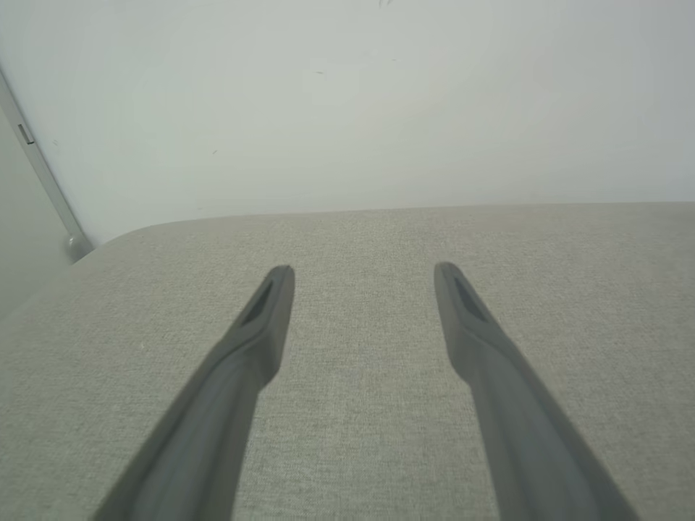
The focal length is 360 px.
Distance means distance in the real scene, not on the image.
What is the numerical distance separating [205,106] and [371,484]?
2.088 feet

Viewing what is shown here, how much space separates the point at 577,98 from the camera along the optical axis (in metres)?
0.526

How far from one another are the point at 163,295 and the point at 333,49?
43.9cm

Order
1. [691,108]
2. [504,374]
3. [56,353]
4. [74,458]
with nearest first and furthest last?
[504,374] → [74,458] → [56,353] → [691,108]

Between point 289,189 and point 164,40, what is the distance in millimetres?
306

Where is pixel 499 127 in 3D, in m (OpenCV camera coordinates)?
(0.258, -0.226, 0.568)

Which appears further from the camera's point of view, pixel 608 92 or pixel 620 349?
pixel 608 92

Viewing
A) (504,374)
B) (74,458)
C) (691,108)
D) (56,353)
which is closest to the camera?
(504,374)

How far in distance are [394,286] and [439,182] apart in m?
0.378

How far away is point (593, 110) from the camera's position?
1.745ft

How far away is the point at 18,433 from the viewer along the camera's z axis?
24.4 centimetres

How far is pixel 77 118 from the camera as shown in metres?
0.669

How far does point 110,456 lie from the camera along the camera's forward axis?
221 millimetres

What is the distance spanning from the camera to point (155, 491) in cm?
5.6

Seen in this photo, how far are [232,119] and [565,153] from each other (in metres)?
0.585

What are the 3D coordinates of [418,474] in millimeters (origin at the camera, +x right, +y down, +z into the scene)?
(39, 116, 190)

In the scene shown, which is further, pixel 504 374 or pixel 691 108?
pixel 691 108

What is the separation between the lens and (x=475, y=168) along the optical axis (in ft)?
1.999

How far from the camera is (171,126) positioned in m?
0.653

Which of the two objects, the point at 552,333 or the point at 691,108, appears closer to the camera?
the point at 552,333

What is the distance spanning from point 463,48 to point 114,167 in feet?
2.227

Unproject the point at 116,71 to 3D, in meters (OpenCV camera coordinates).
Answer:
(-0.391, -0.320, 0.612)

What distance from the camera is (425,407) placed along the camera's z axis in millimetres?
219
